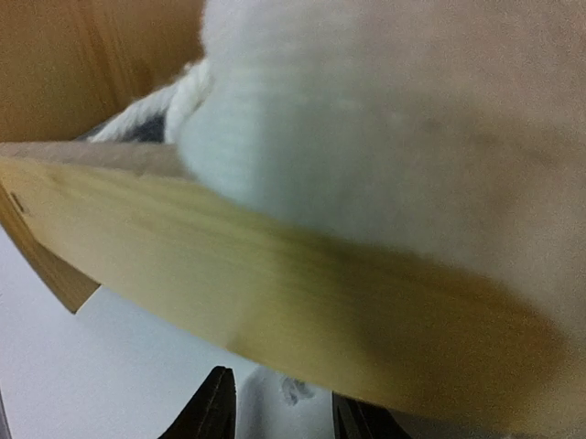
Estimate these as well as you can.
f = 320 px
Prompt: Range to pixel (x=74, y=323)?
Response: 0.144 m

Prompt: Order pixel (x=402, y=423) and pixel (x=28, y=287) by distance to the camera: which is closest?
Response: pixel (x=402, y=423)

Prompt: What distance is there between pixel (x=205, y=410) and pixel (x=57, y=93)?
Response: 0.160 m

